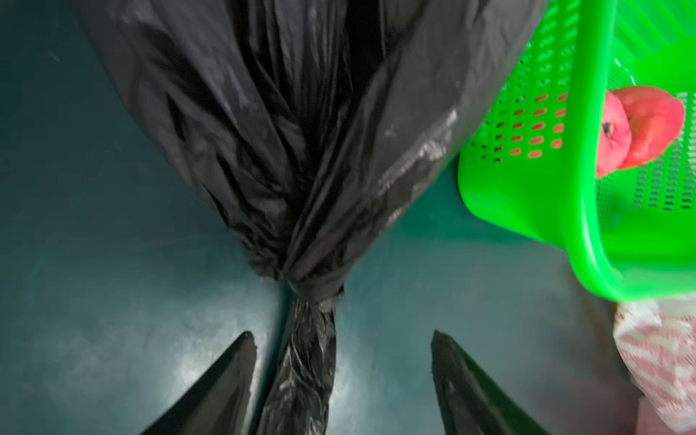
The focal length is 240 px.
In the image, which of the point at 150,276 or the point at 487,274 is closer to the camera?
the point at 150,276

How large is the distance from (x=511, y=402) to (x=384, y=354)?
0.412 feet

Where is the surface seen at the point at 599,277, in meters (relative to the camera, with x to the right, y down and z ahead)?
(0.120, 0.029, 0.114)

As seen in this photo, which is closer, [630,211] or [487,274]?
[487,274]

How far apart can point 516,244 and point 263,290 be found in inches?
9.19

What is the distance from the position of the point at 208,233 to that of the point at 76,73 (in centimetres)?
8.1

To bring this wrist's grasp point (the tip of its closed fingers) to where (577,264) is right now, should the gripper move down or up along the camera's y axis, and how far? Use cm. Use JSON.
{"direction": "up", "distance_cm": 2.7}

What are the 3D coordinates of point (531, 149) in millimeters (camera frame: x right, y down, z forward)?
(108, -34, 140)

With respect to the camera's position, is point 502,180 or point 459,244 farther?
point 459,244

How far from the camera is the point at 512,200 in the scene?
6.07 inches

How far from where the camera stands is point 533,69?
0.477 feet

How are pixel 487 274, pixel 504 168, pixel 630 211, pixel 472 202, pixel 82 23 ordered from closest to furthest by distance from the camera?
pixel 82 23 < pixel 504 168 < pixel 472 202 < pixel 487 274 < pixel 630 211

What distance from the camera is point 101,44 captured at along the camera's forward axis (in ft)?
0.318

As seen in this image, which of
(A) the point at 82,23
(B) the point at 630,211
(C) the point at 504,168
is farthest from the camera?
(B) the point at 630,211

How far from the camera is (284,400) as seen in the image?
13.4 centimetres

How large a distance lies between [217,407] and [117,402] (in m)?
0.090

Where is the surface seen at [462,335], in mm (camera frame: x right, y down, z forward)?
(101, 100, 210)

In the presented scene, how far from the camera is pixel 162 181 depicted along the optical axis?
0.383 feet

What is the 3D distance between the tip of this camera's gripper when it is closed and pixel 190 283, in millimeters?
85

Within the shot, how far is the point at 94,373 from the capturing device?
0.110 m

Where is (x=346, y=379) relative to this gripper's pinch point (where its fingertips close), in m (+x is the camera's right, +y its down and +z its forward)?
(0.001, 0.056, 0.069)

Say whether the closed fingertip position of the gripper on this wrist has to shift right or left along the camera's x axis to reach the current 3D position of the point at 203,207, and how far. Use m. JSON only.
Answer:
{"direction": "left", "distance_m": 0.072}

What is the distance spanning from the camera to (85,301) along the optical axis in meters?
0.107

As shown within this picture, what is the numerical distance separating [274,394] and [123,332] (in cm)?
8.0

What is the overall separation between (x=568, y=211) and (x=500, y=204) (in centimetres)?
5.7

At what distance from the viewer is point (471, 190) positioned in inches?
7.24

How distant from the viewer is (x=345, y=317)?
16.2cm
